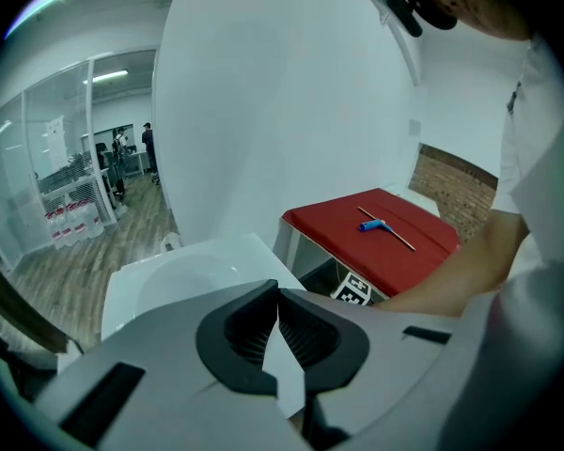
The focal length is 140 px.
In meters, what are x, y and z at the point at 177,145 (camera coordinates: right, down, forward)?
(-0.237, -0.181, 0.247)

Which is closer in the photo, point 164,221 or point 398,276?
point 398,276

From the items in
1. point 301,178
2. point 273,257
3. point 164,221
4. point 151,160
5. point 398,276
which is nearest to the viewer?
point 273,257

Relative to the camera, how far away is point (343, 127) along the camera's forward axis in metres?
0.540

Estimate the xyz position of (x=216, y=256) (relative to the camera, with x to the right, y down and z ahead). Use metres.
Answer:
(-0.104, 0.051, 0.212)

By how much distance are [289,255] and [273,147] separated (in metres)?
0.511

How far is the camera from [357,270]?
394 mm

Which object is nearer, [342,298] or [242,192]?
[342,298]

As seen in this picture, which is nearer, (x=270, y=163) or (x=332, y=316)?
(x=332, y=316)

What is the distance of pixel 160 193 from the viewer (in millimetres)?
2264

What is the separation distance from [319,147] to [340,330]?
60.1 cm

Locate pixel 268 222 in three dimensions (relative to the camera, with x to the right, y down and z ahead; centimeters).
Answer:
(-5.4, -1.3, 55.6)

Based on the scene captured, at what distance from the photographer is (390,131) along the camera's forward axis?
33.84 inches

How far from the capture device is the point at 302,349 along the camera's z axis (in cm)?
7.4

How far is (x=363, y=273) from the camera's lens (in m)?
0.382

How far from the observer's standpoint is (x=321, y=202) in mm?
708

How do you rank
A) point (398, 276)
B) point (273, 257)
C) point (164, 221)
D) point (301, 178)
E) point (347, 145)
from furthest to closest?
1. point (164, 221)
2. point (347, 145)
3. point (301, 178)
4. point (398, 276)
5. point (273, 257)

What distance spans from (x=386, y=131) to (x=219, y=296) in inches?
53.51

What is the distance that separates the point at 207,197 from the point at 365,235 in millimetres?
563

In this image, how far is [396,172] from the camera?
137.4cm

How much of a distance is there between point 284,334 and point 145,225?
2.262m

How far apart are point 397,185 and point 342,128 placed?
1.616m

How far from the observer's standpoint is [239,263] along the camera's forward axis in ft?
0.721
